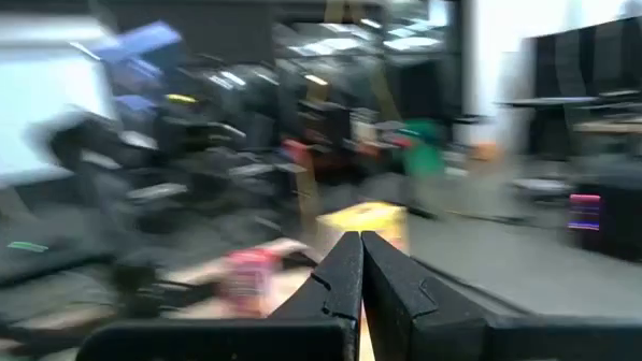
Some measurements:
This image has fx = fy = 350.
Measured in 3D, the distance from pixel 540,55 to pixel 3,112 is 4.58 m.
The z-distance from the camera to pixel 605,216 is 2.26 m.
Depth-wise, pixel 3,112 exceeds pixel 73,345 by 2.13 m.
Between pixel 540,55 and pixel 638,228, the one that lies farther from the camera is pixel 540,55.
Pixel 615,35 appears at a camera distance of 2.77 m.
